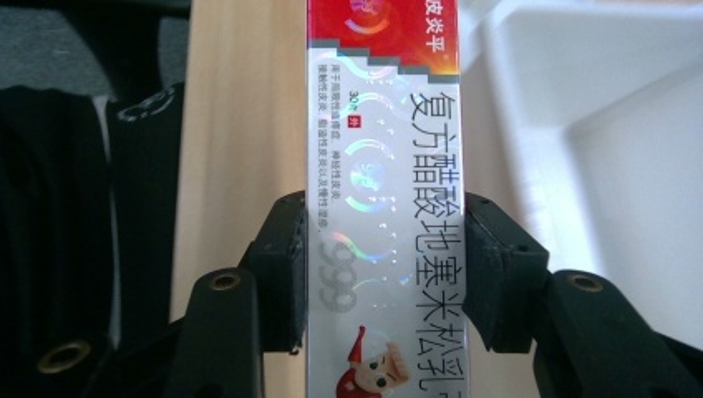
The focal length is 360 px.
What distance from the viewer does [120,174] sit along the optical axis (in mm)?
316

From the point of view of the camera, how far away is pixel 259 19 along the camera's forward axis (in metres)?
0.299

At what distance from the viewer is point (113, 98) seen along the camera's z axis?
36.4 cm

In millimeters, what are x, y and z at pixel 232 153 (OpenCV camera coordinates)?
(-86, -33, 264)

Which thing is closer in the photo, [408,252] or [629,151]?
[408,252]

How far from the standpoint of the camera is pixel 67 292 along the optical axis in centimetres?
27.1

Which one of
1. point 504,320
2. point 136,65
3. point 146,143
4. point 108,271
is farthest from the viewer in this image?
point 136,65

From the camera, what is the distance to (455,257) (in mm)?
83

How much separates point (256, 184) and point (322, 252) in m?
0.188

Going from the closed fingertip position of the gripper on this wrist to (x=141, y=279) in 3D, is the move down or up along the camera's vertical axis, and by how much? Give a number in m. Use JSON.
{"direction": "down", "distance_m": 0.060}

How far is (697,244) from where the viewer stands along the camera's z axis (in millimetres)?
273

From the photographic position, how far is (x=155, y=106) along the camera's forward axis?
0.344 m

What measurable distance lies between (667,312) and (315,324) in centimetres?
32.2

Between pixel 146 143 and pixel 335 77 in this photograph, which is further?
pixel 146 143

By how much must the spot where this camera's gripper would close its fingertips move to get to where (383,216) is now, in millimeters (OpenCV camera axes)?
(-1, -2, -29)

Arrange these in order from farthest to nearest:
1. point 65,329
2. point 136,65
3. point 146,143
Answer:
point 136,65 > point 146,143 > point 65,329

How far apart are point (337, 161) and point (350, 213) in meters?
0.013

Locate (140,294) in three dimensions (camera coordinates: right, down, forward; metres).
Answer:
(-0.171, 0.078, 0.290)

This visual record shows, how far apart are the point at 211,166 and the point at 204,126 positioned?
32 millimetres

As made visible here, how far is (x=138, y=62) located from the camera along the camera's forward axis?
0.384m

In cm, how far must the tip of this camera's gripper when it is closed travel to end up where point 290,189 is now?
15.9

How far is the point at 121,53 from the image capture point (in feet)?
1.225

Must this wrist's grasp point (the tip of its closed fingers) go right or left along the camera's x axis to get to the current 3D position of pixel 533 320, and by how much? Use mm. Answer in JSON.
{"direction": "right", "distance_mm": 26}

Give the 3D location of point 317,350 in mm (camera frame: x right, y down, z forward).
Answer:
(-7, 34, 80)

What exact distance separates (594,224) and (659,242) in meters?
0.048

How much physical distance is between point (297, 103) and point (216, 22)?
0.098m

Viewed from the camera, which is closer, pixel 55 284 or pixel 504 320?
pixel 504 320
